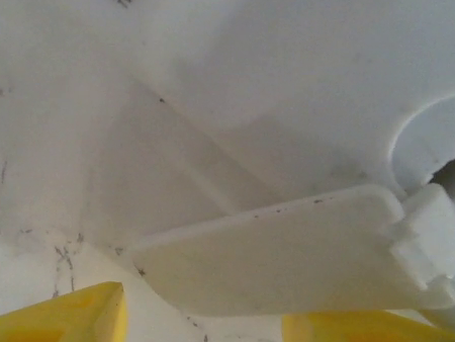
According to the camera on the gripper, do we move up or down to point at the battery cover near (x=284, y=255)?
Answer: Up in the wrist-cam view.
